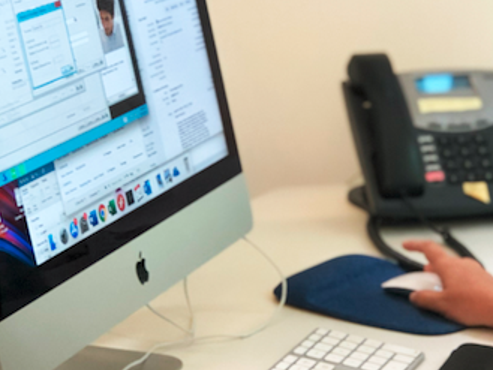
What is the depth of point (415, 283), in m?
1.34
